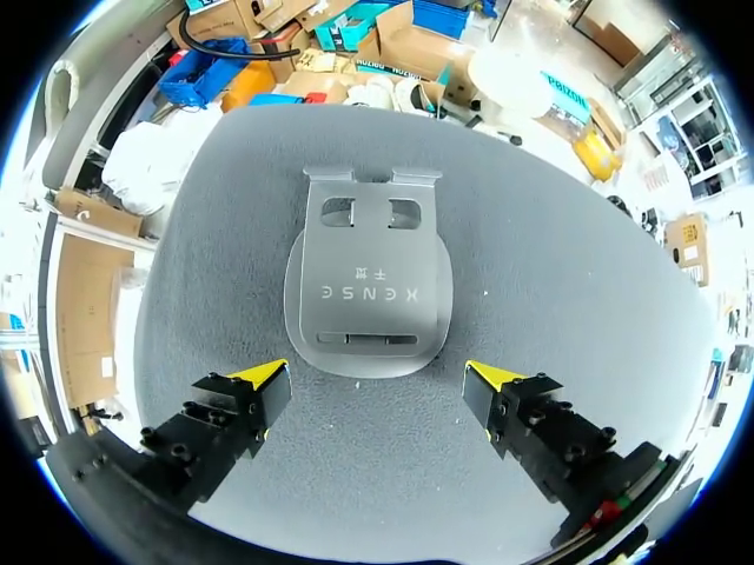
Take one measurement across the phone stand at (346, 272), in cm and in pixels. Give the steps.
Real size: about 8.4 cm
Edges: (287, 271), (452, 274)
Apparent size = sqrt((452 - 287)^2 + (274 - 271)^2) = 165 px
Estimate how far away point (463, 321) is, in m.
0.121
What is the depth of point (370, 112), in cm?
13.2
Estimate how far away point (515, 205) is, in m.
0.129
